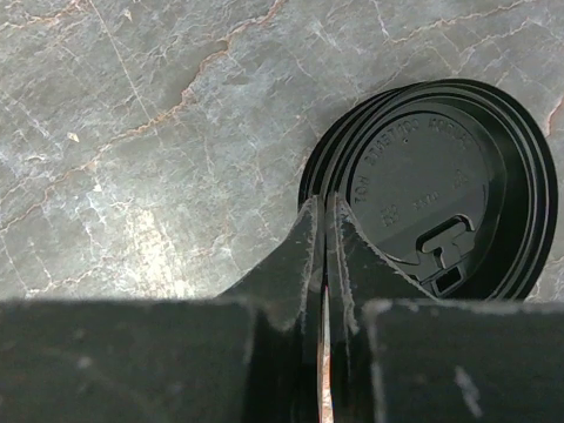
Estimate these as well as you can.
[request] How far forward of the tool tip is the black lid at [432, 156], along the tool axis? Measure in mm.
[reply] About 45mm along the axis.
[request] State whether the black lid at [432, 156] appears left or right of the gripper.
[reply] That's right.
